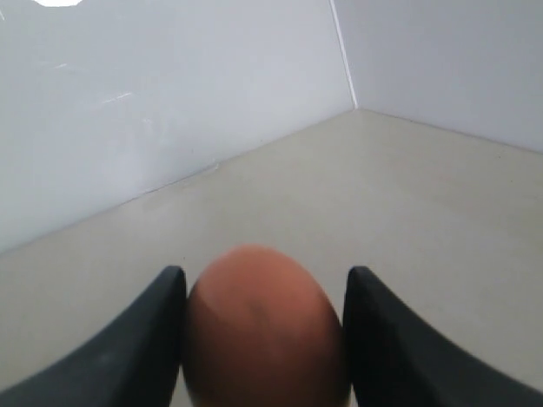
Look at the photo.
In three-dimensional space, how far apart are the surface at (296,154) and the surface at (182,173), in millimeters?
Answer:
Straight line: 163 mm.
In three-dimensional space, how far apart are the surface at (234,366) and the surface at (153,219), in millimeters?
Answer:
Straight line: 438 mm.
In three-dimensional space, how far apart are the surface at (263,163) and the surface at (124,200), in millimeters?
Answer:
Straight line: 195 mm.
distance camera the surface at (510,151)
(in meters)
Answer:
0.384 m or so.
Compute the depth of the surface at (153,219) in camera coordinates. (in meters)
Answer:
0.504 m from the camera.
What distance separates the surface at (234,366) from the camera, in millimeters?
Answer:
Roughly 86 mm from the viewpoint.
